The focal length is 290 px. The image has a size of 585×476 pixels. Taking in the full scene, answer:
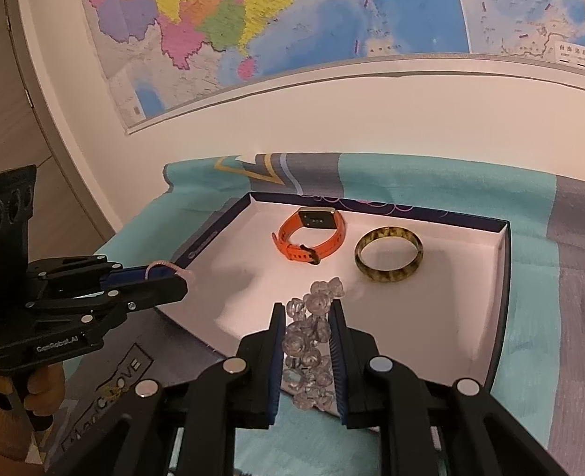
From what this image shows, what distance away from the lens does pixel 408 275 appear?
222mm

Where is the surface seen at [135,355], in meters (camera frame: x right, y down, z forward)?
(-0.164, 0.121, 0.246)

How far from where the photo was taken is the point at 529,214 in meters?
0.220

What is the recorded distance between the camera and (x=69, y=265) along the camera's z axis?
0.567 feet

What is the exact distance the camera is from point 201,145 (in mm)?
507

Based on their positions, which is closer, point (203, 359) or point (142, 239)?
point (203, 359)

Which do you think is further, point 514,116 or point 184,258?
point 184,258

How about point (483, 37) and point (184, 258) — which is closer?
point (483, 37)

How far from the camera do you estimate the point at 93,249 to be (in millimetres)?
1233

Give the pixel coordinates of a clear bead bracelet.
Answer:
(310, 338)

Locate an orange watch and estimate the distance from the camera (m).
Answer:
(310, 235), 0.304 m

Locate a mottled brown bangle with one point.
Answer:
[390,261]

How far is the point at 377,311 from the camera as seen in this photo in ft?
0.687

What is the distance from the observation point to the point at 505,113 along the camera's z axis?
0.659 ft

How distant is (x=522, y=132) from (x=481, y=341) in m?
0.205

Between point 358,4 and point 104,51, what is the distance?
644 millimetres

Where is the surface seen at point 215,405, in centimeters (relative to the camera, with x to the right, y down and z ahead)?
(-2.0, 4.2, 6.1)

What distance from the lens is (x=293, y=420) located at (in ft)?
0.537

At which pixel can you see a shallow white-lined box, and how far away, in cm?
(443,320), 18.3 cm

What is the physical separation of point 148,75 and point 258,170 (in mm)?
333

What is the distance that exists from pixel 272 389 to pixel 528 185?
11.55 inches
